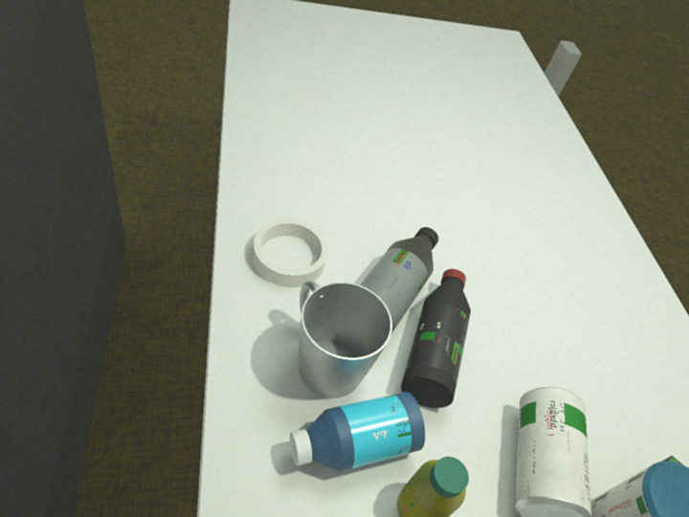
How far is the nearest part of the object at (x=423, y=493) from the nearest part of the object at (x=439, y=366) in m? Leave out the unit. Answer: 0.080
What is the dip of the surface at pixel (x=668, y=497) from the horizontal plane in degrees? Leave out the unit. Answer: 0
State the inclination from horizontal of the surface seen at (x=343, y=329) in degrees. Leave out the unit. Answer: 84
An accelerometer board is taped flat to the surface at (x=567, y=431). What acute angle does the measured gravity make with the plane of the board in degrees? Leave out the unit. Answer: 90
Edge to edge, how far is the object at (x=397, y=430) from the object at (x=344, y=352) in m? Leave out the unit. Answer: 0.019
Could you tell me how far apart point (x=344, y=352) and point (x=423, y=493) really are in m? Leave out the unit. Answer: 0.190
